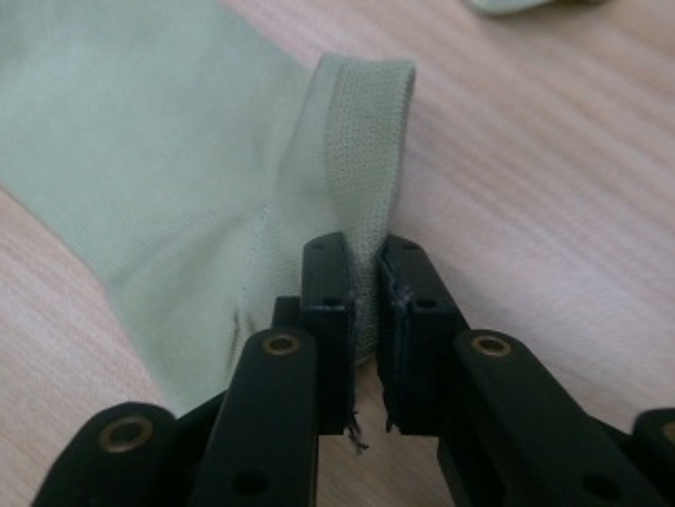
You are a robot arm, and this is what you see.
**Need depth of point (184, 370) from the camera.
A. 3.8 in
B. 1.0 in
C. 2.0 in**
A. 3.8 in

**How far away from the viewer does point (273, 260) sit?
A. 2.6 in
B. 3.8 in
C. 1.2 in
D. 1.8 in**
B. 3.8 in

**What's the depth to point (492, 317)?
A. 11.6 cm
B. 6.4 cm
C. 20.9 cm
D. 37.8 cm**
A. 11.6 cm

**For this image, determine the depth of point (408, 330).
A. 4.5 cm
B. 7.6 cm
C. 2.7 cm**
B. 7.6 cm

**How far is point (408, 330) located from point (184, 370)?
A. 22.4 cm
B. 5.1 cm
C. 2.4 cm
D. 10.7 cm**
B. 5.1 cm

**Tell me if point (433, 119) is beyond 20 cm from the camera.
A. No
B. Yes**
A. No

